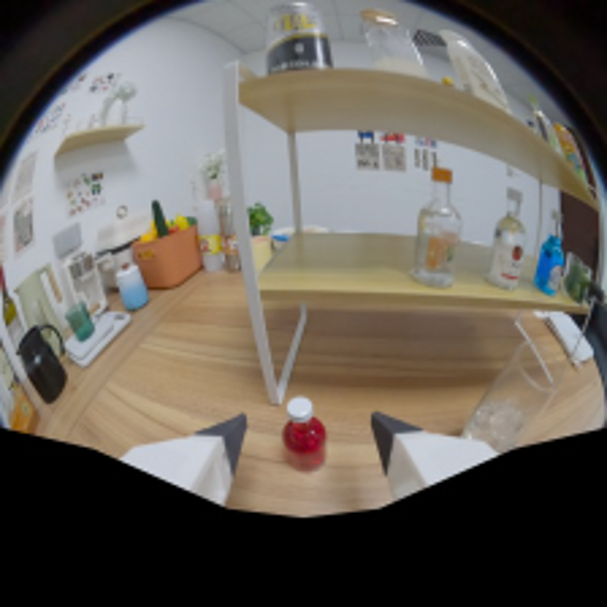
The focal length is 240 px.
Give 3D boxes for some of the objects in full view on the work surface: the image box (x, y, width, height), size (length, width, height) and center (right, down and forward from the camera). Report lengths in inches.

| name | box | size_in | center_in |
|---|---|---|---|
| red bottle | [282, 396, 43, 76] | [1.3, 1.1, 3.9] | [0.0, 4.7, 6.8] |

